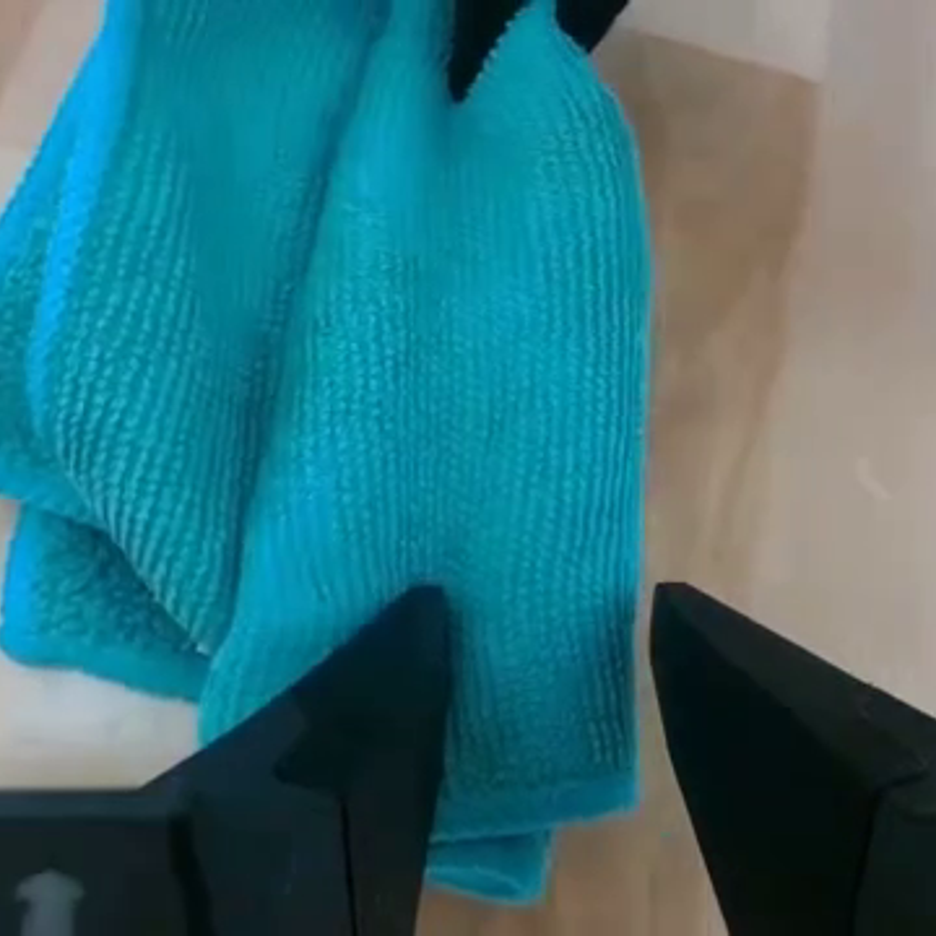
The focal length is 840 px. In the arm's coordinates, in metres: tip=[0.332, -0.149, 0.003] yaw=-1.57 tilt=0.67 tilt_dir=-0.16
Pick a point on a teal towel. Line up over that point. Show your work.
Teal towel: at (282, 354)
Spot straight below the gripper: (542, 621)
Gap right in the picture ≈ -0.036 m
Gap up in the picture ≈ 0.037 m
Picture right, in the arm's axes = (cos(yaw), sin(yaw)) = (cos(-1.57), sin(-1.57)) = (0.001, -1.000)
Picture up, in the arm's axes = (-sin(yaw), cos(yaw)) = (1.000, 0.001)
Move = gap right × picture right + gap up × picture up = -0.036 × (0.001, -1.000) + 0.037 × (1.000, 0.001) = (0.037, 0.036) m
New position = tip + move = (0.332, -0.149) + (0.037, 0.036) = (0.369, -0.113) m
Length of the move = √(0.037² + 0.036²) = 0.052 m
Lined up already (within 0.02 m)? 0.052 ≥ 0.02, so no
